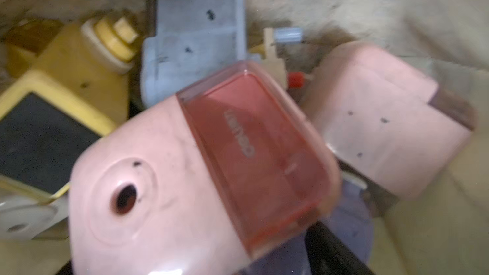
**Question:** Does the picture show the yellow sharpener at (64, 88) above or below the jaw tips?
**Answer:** above

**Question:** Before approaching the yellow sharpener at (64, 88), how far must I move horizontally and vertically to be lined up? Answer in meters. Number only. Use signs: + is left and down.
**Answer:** +0.060, -0.055

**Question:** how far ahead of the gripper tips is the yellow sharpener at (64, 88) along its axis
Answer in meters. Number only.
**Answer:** 0.017

